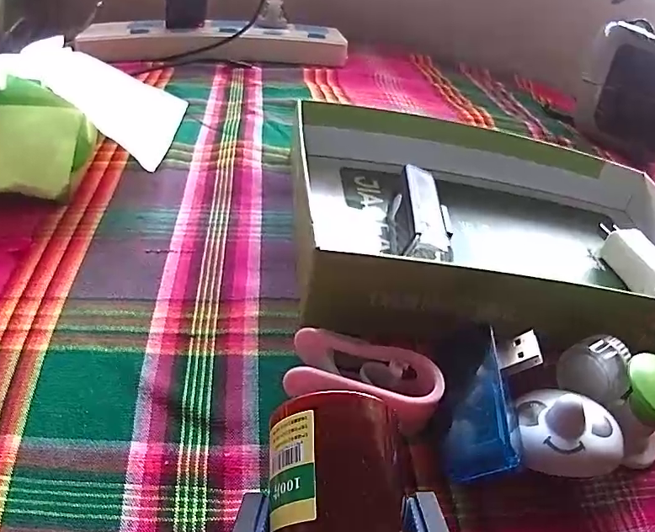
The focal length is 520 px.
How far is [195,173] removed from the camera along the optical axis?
0.27 m

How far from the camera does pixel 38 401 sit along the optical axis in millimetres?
147

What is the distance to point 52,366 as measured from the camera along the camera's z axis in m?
0.16

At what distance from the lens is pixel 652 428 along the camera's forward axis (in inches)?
6.37

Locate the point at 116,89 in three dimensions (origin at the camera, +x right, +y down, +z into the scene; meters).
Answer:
(-0.132, -0.118, 0.300)

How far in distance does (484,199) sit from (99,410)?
0.24 m

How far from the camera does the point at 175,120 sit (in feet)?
1.04

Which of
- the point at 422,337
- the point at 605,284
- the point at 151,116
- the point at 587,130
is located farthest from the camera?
the point at 587,130

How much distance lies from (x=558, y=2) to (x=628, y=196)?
405mm

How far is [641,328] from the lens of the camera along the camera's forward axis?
198 millimetres

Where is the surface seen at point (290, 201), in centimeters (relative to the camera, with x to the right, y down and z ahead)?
(-1.9, -3.3, 26.0)

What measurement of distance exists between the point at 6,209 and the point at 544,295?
0.829ft

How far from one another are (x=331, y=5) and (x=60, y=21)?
354 mm

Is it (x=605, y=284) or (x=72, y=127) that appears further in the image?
(x=605, y=284)

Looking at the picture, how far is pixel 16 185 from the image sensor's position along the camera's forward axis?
0.725 feet

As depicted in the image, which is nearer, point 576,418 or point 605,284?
point 576,418

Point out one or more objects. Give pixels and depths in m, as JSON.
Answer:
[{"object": "brown bottle", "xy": [337, 460], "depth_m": 0.103}, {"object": "green tissue pack", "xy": [0, 149], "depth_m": 0.209}, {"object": "power strip", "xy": [210, 39], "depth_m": 0.445}]

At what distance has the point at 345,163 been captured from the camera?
11.74 inches
